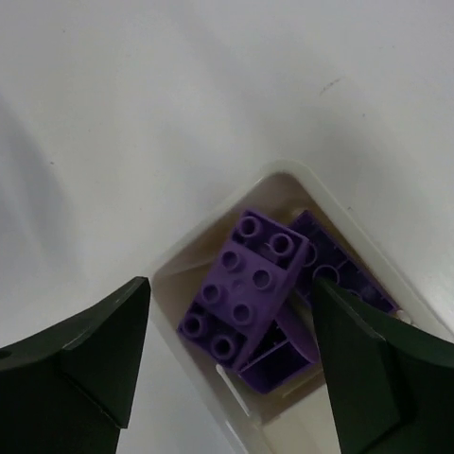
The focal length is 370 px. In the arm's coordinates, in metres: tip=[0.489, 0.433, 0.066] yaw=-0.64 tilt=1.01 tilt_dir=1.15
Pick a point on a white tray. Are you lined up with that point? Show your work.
White tray: at (247, 416)
Where the gripper would land if lowered straight down: (236, 285)
Error right in the picture ≈ -0.001 m
Error up in the picture ≈ -0.061 m
Picture right, in the arm's axes = (cos(yaw), sin(yaw)) = (cos(-0.64), sin(-0.64)) = (0.802, -0.597)
Picture up, in the arm's axes = (-sin(yaw), cos(yaw)) = (0.597, 0.802)
Move = error right × picture right + error up × picture up = -0.001 × (0.802, -0.597) + (-0.061) × (0.597, 0.802) = (-0.037, -0.048) m
Target = tip + move = (0.489, 0.433) + (-0.037, -0.048) = (0.452, 0.385) m
Distance to move = √((-0.037)² + (-0.048)²) = 0.061 m
Lined up (within 0.02 m)? 0.061 ≥ 0.02, so no
